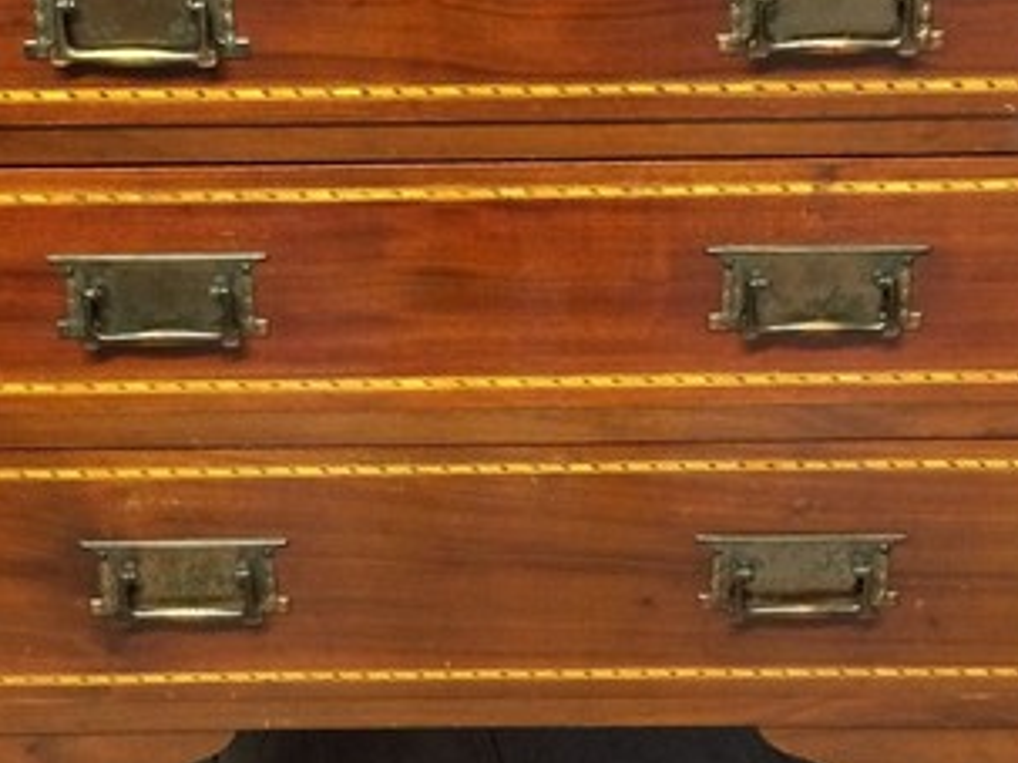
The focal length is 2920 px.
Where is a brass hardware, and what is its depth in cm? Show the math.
Pixel: (132, 15)
Edge pixels: (35, 15), (233, 21)
Apparent span = sqrt((233 - 35)^2 + (21 - 15)^2) = 198 px
True span ≈ 11.4 cm
Distance = focal length * true span / apparent span = 2920 * 11.4 / 198 = 168.1 cm
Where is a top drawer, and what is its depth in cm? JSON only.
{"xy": [482, 5], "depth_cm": 168.9}
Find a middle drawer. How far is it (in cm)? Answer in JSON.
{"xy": [478, 290], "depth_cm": 175.5}
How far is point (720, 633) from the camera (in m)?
1.847
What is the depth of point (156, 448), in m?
1.794
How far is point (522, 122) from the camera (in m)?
1.716
